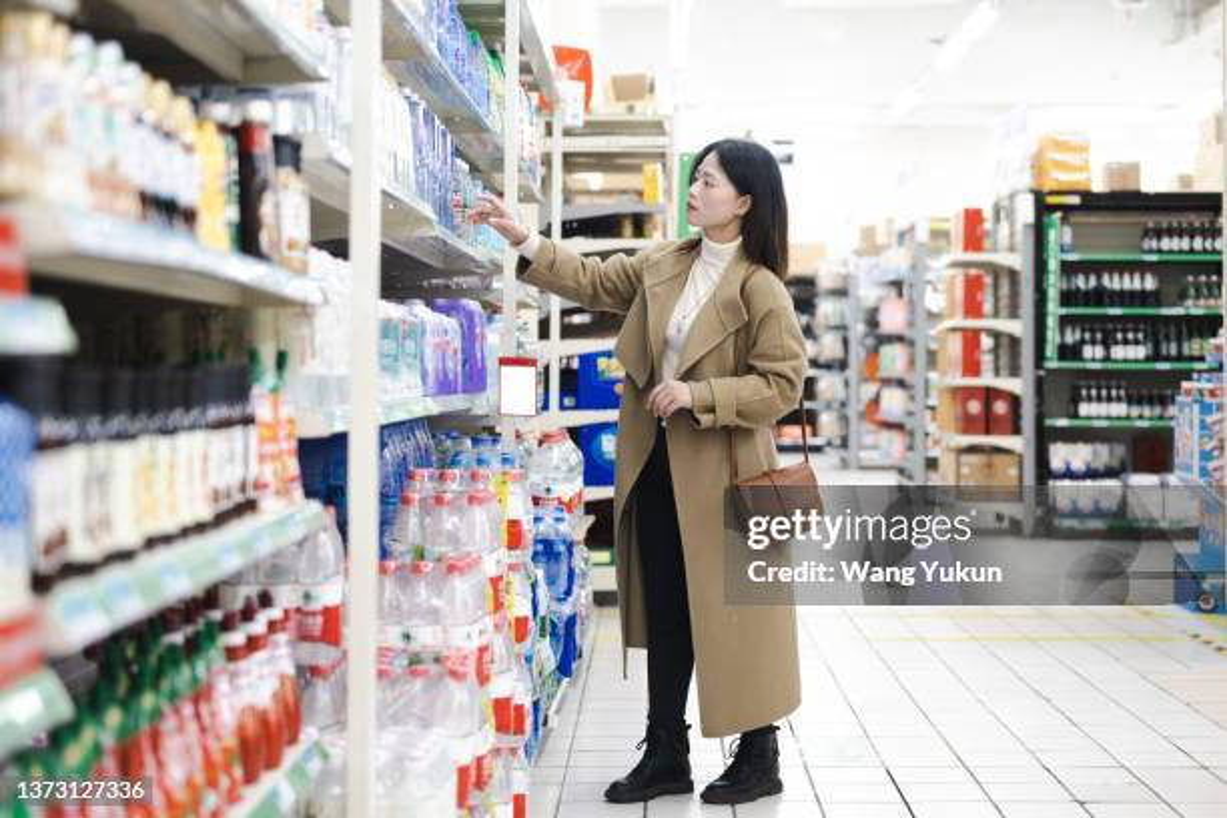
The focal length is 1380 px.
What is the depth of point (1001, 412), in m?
10.594
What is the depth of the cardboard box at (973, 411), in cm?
1062.5
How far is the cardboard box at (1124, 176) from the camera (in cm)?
1002.3
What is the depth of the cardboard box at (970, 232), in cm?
1096.1
